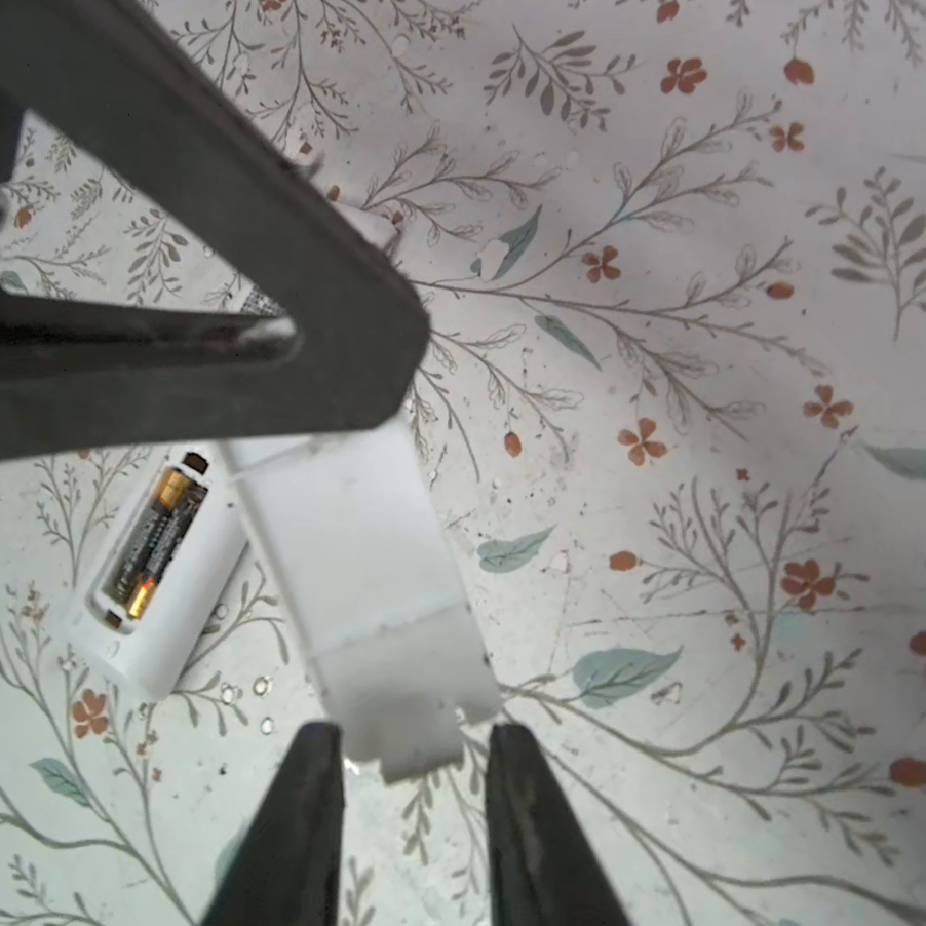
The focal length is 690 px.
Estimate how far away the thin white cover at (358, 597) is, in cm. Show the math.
True size ≈ 2.3 cm
Edges: (293, 619), (456, 565)
Apparent size = √((456 - 293)² + (619 - 565)²) = 172 px
Depth = focal length × true size / apparent size = 690 × 2.3 / 172 = 9.2 cm
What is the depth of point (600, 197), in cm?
25.6
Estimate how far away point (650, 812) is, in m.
0.188
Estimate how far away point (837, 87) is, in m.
0.242
